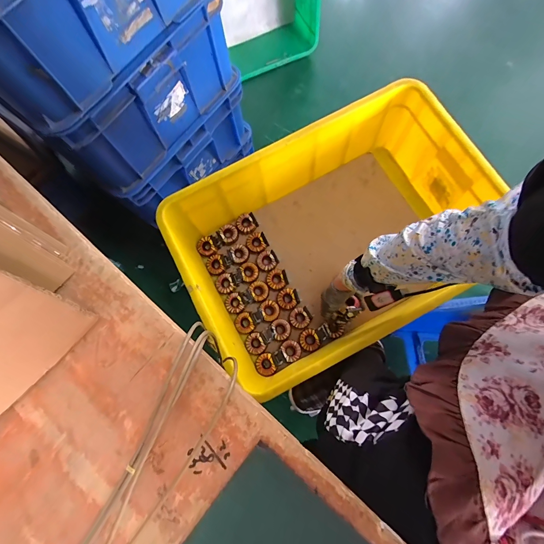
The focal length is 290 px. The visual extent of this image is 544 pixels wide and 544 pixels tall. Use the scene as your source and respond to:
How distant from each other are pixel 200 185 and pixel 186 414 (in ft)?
1.48

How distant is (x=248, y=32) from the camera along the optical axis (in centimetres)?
112.6

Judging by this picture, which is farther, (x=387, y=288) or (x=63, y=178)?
(x=63, y=178)

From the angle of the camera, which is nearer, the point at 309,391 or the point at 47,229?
the point at 47,229

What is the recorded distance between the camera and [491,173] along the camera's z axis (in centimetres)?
52.8

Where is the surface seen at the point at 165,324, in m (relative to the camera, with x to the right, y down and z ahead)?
(-0.090, 0.045, 0.247)

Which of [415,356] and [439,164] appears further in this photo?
[415,356]

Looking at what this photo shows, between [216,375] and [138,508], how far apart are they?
0.11 meters

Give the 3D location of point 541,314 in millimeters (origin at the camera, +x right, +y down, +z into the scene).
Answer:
(306, 48, 323)

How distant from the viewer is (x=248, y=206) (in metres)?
0.72

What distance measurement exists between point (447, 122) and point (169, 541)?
0.72 meters

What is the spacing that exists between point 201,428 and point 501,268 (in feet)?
0.97

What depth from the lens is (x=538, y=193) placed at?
0.23 metres

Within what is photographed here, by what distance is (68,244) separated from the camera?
270 millimetres

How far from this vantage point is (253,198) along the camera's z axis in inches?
27.37

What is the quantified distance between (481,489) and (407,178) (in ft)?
2.21

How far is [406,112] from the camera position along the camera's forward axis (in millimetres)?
629

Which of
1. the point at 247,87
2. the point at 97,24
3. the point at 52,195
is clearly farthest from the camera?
the point at 247,87

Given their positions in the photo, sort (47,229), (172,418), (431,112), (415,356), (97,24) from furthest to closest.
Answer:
(415,356) → (431,112) → (97,24) → (47,229) → (172,418)

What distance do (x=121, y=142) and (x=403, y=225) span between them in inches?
26.11

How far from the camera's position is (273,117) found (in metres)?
1.12

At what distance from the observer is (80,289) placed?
256 mm

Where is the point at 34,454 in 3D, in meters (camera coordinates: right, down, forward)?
(-0.183, 0.140, 0.223)
